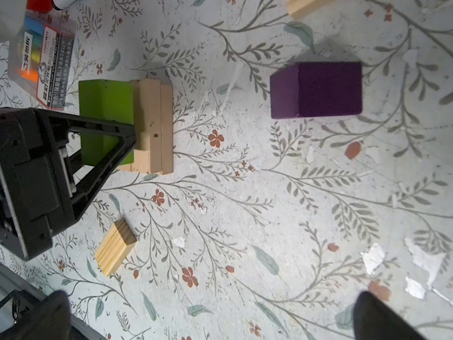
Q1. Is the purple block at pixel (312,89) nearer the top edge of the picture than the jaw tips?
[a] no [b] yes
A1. b

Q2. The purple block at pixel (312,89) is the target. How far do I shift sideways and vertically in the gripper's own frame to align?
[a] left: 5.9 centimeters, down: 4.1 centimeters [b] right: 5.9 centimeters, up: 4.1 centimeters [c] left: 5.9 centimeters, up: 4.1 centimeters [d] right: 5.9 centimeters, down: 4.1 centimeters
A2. b

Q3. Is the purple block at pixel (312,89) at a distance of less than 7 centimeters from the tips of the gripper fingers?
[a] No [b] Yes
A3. a

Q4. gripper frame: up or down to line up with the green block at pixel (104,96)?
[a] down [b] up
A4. b

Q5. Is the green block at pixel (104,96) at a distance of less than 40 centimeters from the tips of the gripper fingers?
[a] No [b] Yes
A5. b

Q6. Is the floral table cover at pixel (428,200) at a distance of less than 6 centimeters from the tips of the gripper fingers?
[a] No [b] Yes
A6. a

